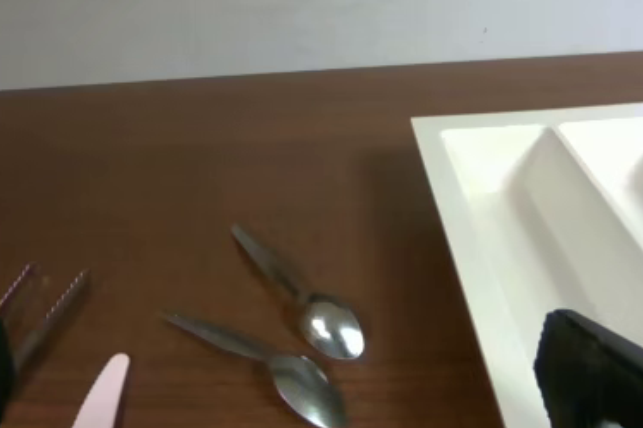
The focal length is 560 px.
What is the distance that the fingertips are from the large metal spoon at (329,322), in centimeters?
21.2
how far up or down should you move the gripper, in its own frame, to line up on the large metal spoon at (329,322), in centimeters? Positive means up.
-14.3
